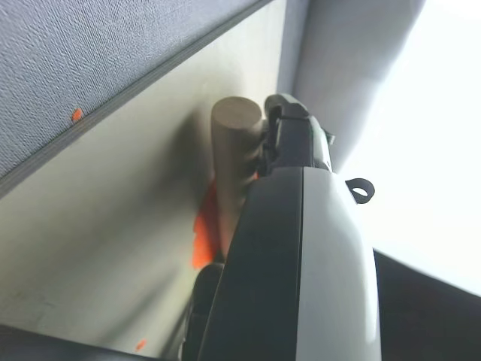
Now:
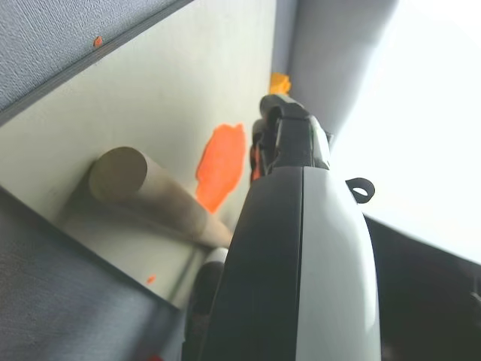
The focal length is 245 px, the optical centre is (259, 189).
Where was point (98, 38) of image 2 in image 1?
[78, 111]
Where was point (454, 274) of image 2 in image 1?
[462, 308]
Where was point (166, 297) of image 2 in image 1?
[158, 355]
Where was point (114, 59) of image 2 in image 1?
[97, 134]
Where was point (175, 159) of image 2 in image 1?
[170, 218]
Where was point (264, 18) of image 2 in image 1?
[269, 60]
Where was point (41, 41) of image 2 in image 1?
[1, 127]
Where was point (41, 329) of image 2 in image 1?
out of view
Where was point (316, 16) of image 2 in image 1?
[321, 52]
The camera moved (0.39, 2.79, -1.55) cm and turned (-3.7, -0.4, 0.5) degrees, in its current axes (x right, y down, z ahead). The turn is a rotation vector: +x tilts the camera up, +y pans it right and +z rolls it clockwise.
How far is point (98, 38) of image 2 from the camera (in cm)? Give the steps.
Same point in image 1: (78, 111)
Lens distortion: too large to triangulate
Depth: about 8.9 cm
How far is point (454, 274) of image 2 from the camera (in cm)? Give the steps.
Same point in image 1: (462, 308)
Lens distortion: too large to triangulate
Depth: about 50.5 cm
